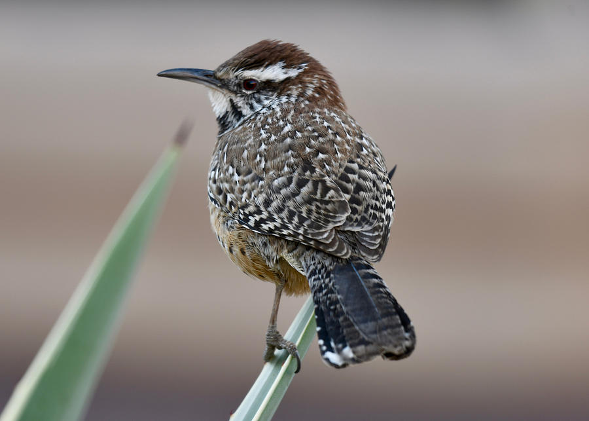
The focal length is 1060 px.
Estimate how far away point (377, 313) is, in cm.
28.1
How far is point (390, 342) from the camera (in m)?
0.27
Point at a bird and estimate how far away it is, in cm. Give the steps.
Pixel: (302, 199)
Edges: (244, 50), (367, 359)
Size in the image = √((367 − 244)² + (359 − 50)²) = 333 px
Physical size ≈ 10.3 cm
Distance from the camera = focal length × physical size / size in the image = 1060 × 10.3 / 333 = 32.8 cm
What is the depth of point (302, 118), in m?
0.35
